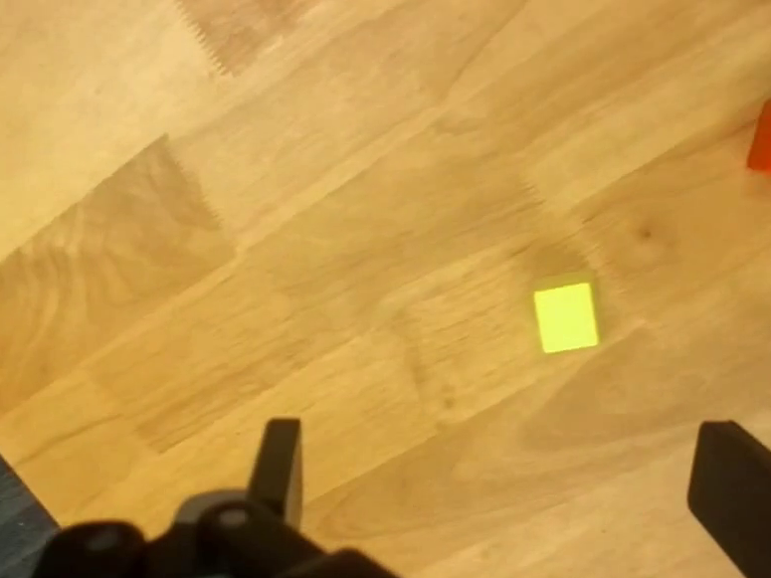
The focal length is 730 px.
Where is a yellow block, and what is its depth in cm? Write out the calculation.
Position in the image: (566, 301)
Opposite edges: (561, 285), (572, 349)
Size in the image = √((572 − 561)² + (349 − 285)²) = 65 px
Actual size ≈ 3.4 cm
Distance = focal length × actual size / size in the image = 730 × 3.4 / 65 = 38.2 cm
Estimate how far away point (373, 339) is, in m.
0.426
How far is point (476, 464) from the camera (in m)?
0.443
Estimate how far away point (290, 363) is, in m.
0.439
